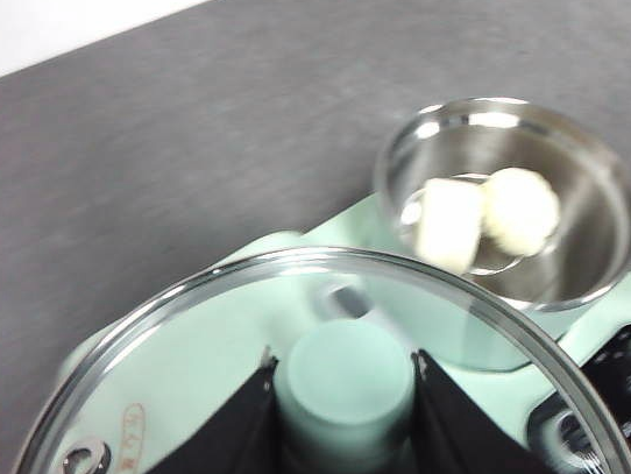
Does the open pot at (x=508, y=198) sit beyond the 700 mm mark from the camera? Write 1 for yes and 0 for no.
0
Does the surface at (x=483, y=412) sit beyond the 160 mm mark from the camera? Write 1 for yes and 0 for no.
0
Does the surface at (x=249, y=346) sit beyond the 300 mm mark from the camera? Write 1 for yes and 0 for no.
0
